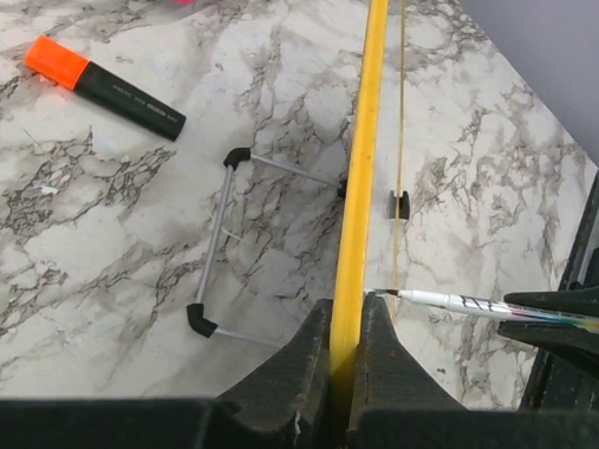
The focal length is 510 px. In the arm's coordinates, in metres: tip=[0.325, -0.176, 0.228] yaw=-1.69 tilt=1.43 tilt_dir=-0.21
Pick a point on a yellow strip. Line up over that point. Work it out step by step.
Yellow strip: at (349, 291)
Spot straight below the gripper: (166, 430)
Error right in the picture ≈ -0.015 m, after correcting for the viewing angle (in raw pixels, the point is right of the landing spot)
Error up in the picture ≈ -0.009 m, after correcting for the viewing angle (in raw pixels, the point is above the landing spot)
Picture right, in the arm's axes = (cos(yaw), sin(yaw)) = (cos(-1.69), sin(-1.69)) = (-0.119, -0.993)
Picture up, in the arm's axes = (-sin(yaw), cos(yaw)) = (0.993, -0.119)
Move = error right * picture right + error up * picture up = -0.015 * (-0.119, -0.993) + (-0.009) * (0.993, -0.119) = (-0.007, 0.016) m
Goal = tip + move = (0.325, -0.176) + (-0.007, 0.016) = (0.318, -0.160) m
Distance to move = sqrt((-0.007)^2 + 0.016^2) = 0.017 m
Already lined up (within 0.02 m)? 0.017 < 0.02, so yes
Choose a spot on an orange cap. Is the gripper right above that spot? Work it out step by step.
Orange cap: at (57, 62)
Spot straight below the gripper: (166, 430)
Error right in the picture ≈ -0.122 m
Error up in the picture ≈ 0.219 m
Picture right, in the arm's axes = (cos(yaw), sin(yaw)) = (cos(-1.69), sin(-1.69)) = (-0.119, -0.993)
Picture up, in the arm's axes = (-sin(yaw), cos(yaw)) = (0.993, -0.119)
Move = error right * picture right + error up * picture up = -0.122 * (-0.119, -0.993) + 0.219 * (0.993, -0.119) = (0.232, 0.095) m
Goal = tip + move = (0.325, -0.176) + (0.232, 0.095) = (0.557, -0.081) m
Distance to move = sqrt(0.232^2 + 0.095^2) = 0.251 m
Lined up (within 0.02 m)? 0.251 >= 0.02, so no
